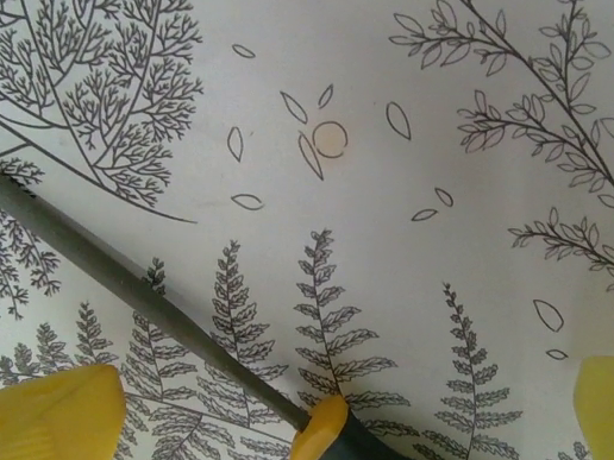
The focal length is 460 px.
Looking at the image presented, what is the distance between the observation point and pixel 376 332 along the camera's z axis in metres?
0.10

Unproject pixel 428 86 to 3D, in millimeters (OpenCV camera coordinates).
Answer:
(24, -28, 88)

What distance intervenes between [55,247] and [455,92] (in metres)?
0.09

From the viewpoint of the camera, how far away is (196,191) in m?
0.10

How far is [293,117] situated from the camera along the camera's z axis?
9.4 centimetres

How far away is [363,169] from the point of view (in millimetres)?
94

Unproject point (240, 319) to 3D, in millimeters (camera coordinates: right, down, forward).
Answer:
(-15, 20, 105)

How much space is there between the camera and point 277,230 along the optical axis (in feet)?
0.33

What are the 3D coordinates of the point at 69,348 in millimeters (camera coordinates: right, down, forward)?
(-56, 28, 113)

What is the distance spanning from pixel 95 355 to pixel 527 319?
0.322 ft

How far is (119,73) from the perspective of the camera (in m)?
0.10

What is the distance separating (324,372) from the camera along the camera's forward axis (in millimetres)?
105

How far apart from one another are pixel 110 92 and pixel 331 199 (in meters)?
0.05

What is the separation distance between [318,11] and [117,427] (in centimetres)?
9.2

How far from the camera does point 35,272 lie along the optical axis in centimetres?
11.0

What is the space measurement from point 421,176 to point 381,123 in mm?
14

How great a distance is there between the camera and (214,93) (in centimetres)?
9.5

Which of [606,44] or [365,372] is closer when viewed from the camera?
[606,44]

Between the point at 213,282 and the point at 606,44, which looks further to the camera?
the point at 213,282

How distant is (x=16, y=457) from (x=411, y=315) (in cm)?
7.2
